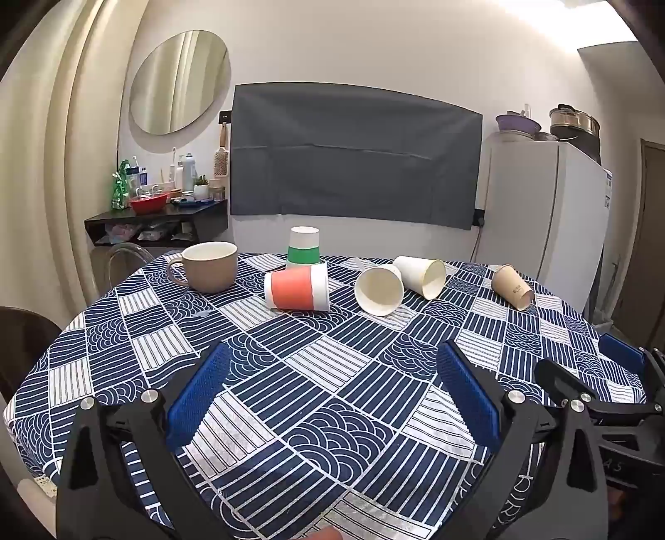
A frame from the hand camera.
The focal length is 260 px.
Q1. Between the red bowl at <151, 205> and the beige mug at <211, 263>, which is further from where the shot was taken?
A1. That would be the red bowl.

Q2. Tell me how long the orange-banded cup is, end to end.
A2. Roughly 90mm.

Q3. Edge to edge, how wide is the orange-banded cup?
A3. I'd estimate 61mm.

